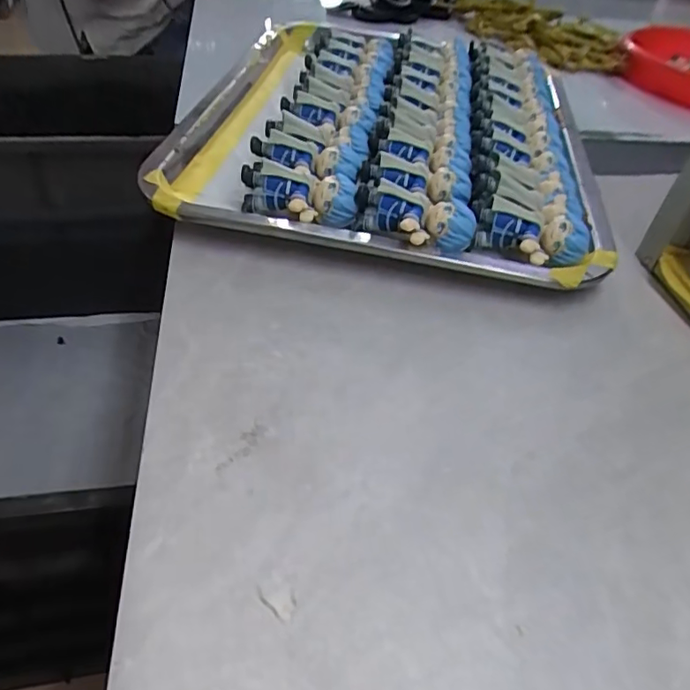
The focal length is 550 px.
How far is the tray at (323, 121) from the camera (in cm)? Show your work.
Edge pixels: (141, 163), (616, 251)
True span ~ 35.2 cm
Apparent span = sqrt((616 - 141)**2 + (251 - 163)**2) = 483 px
Distance = focal length * true span / apparent span = 550 * 35.2 / 483 = 40.1 cm
